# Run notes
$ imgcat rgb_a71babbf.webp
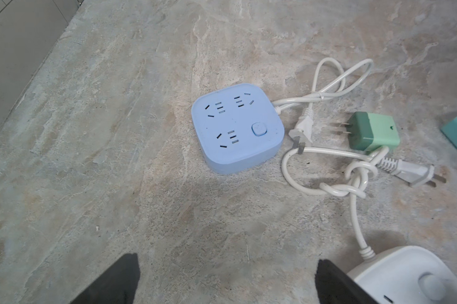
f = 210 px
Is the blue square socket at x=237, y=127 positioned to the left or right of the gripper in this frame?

Right.

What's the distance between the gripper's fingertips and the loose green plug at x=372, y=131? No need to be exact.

235 mm.

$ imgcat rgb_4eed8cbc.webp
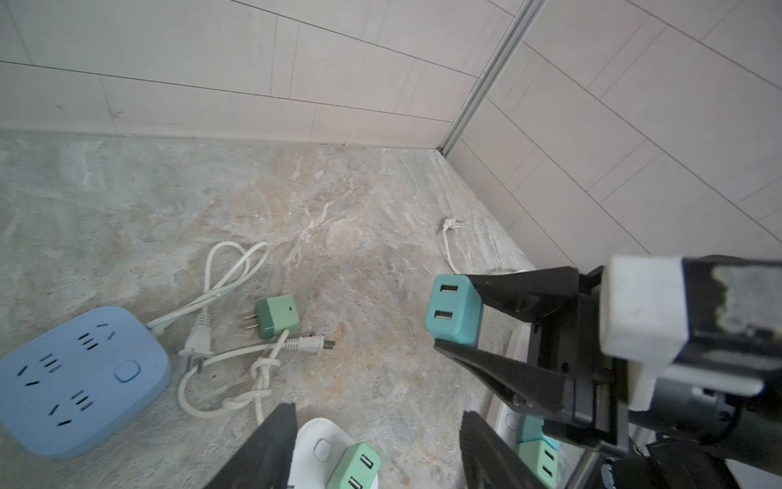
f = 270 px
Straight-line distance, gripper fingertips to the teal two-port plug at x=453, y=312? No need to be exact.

102 mm.

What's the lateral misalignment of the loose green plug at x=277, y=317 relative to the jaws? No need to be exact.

119 mm to the left.

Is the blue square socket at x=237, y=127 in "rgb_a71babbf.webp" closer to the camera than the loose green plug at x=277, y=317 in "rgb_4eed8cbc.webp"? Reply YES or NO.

YES.

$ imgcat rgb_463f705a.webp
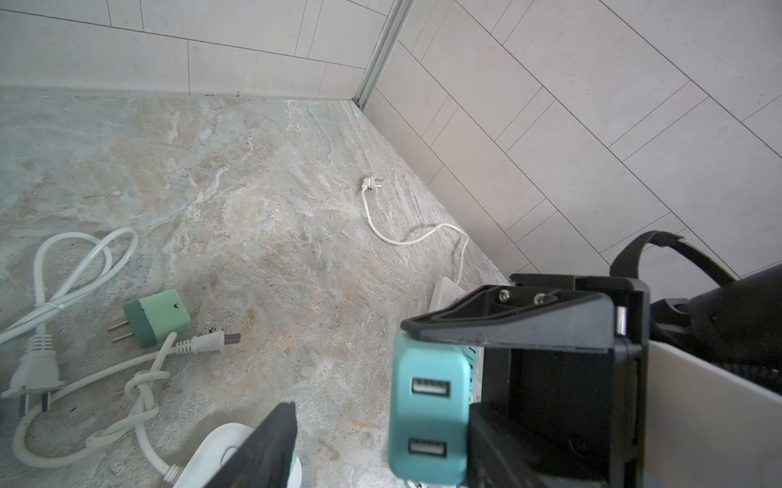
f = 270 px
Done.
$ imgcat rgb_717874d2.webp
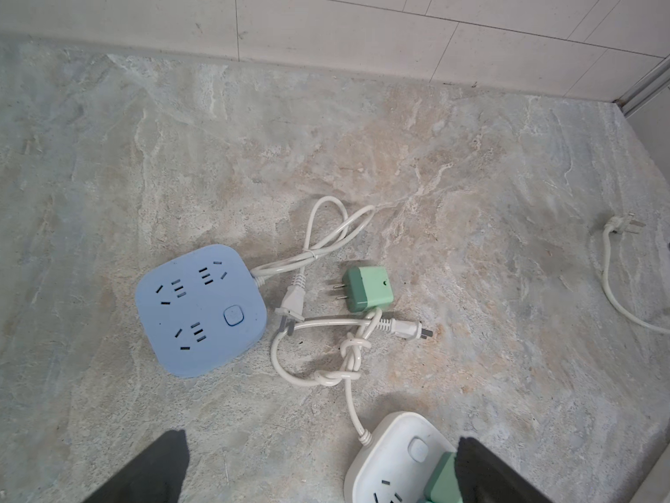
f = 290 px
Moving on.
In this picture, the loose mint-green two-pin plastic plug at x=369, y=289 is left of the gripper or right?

Right.

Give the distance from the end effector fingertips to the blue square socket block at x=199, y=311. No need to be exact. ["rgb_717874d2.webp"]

197 mm.

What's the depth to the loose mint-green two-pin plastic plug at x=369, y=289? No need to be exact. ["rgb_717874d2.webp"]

302 mm.

